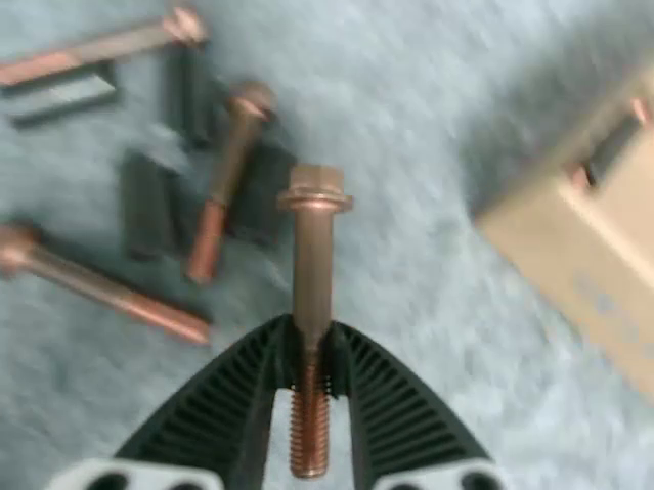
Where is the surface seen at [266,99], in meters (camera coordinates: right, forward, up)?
(-0.022, 0.166, 0.052)

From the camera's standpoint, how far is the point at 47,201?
159 mm

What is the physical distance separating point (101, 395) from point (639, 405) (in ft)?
0.615

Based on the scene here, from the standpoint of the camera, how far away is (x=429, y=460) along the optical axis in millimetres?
80

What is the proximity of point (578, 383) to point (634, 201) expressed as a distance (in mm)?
79

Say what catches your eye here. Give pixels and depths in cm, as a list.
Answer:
- box (593,265): 13.7 cm
- sleeve (153,204): 15.0 cm
- copper bolt (312,255): 12.2 cm

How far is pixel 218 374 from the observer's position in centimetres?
9.7

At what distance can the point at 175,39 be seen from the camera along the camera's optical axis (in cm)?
16.8

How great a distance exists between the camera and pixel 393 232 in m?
0.171

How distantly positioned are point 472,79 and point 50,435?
19.8 centimetres

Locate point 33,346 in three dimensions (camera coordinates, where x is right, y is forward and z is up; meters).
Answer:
(-0.093, 0.149, -0.032)

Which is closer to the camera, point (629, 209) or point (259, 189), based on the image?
point (259, 189)

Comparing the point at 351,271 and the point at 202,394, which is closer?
the point at 202,394

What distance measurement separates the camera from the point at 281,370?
10.8cm

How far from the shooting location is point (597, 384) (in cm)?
16.7

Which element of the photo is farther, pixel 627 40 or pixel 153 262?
pixel 627 40

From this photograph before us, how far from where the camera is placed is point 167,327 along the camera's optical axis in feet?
0.488

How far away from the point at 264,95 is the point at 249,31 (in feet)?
0.117
